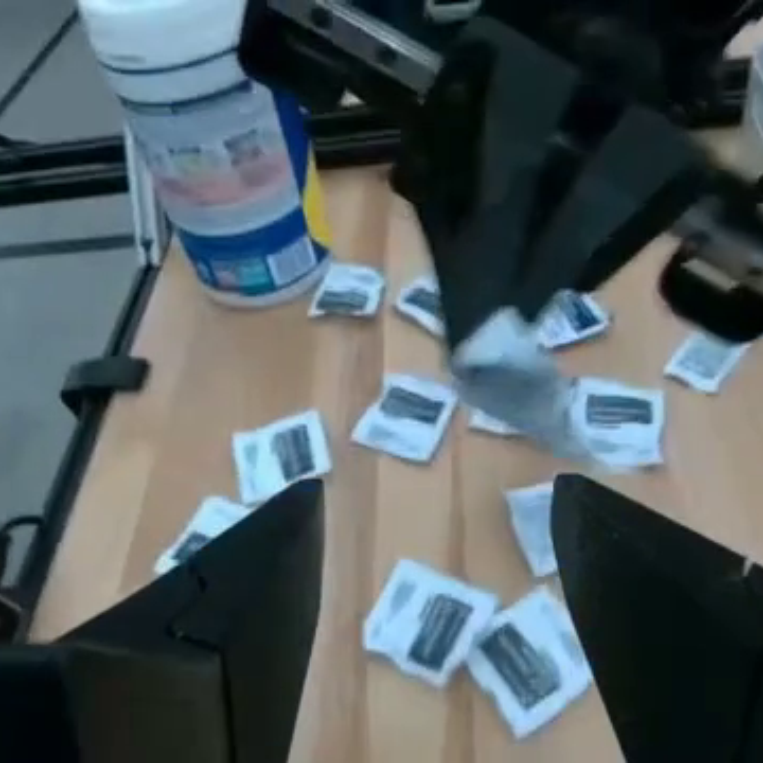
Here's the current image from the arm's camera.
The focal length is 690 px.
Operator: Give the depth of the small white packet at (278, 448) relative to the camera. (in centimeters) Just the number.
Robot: 40.9
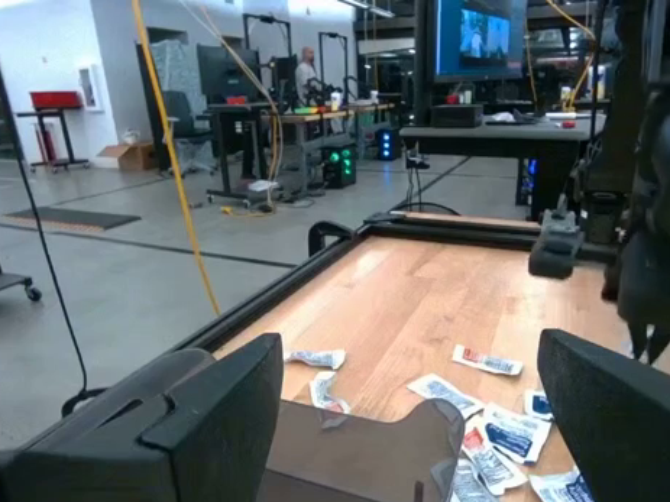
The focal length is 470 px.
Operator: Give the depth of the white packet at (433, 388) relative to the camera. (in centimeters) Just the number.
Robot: 39.7
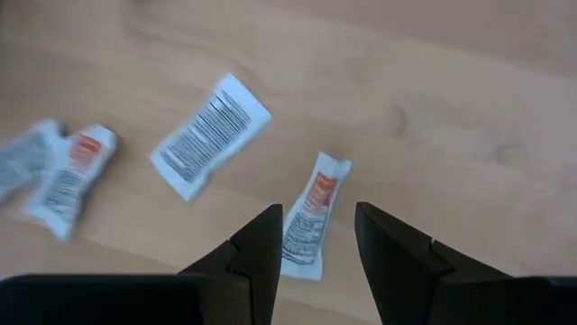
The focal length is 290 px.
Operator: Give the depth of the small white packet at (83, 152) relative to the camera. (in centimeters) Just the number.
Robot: 15.3
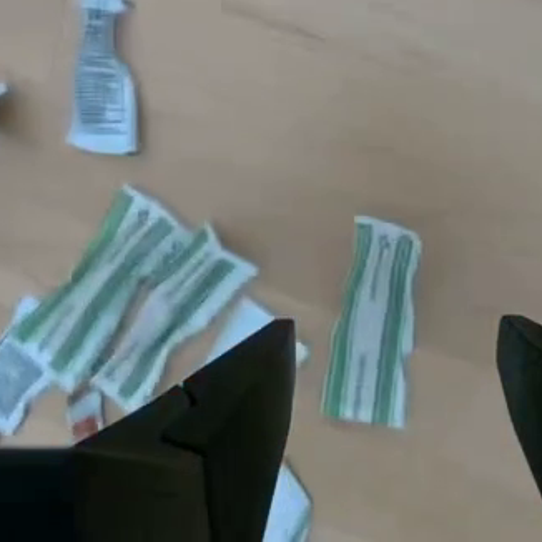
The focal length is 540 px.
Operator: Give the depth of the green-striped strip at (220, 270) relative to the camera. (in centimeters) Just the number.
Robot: 20.6
